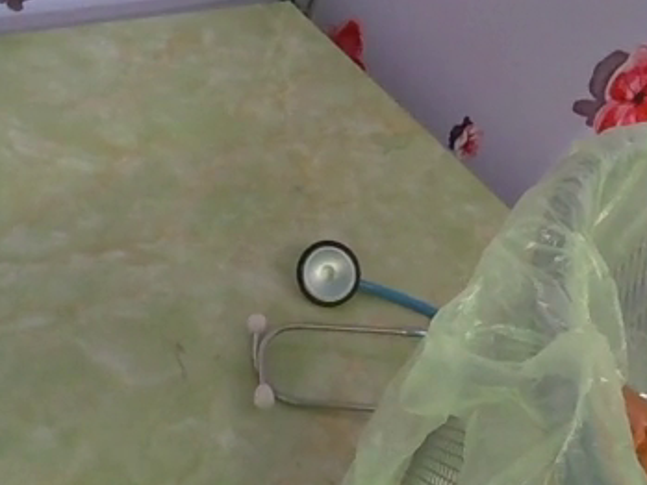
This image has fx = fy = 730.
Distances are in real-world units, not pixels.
> Determine the distance from pixel (288, 248) to pixel (364, 421).
Approx. 14.3 cm.
> Pixel (475, 173) or pixel (364, 421), farther from camera?
Pixel (475, 173).
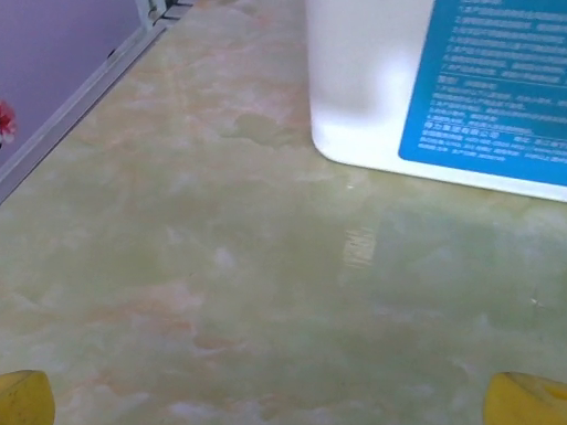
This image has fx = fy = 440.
> Determine the distance from pixel (199, 372) to pixel (452, 279).
Approx. 11.6 cm.
> Pixel (112, 45) or pixel (133, 223), farther from camera?
Pixel (112, 45).
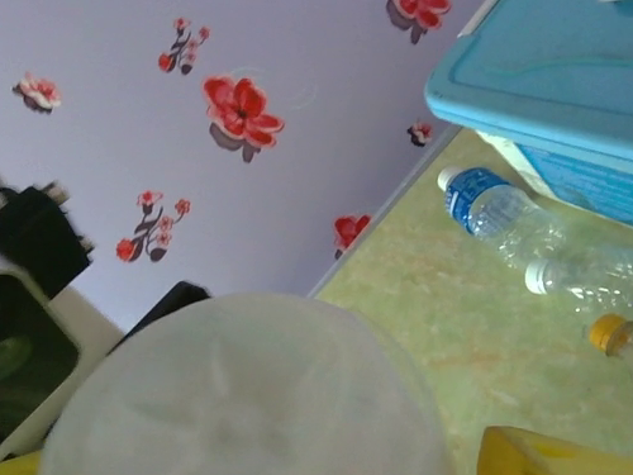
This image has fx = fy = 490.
> Determine the distance from pixel (170, 128) to pixel (344, 103).
Approx. 23.6 cm.
> Pixel (53, 312) or pixel (170, 128), farther from camera?
Pixel (170, 128).
